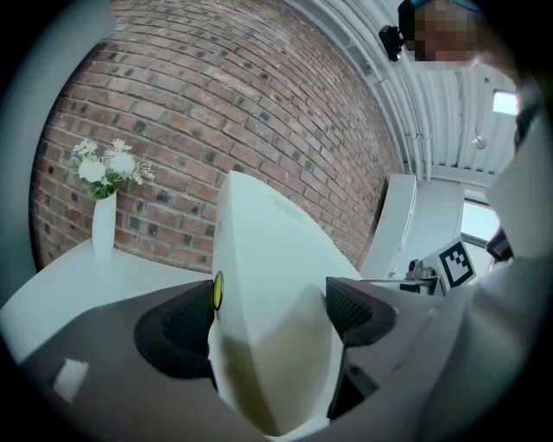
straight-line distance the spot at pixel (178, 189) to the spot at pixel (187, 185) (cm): 3.3
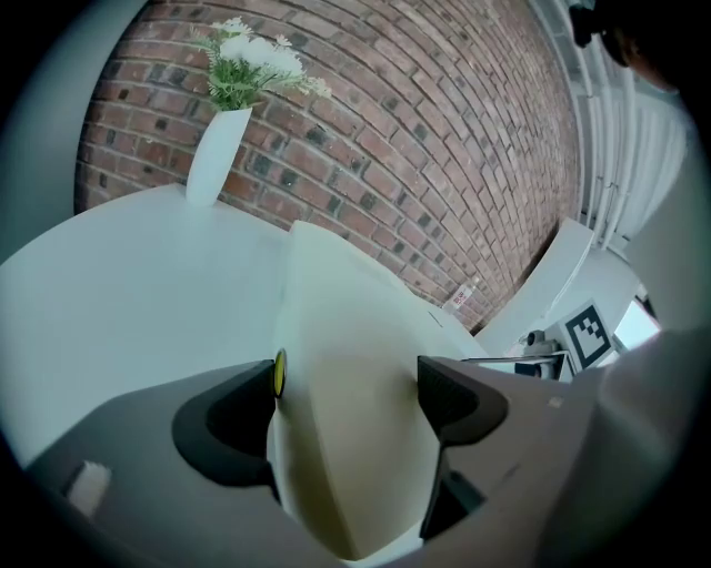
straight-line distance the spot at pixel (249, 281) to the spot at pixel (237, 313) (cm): 6.2
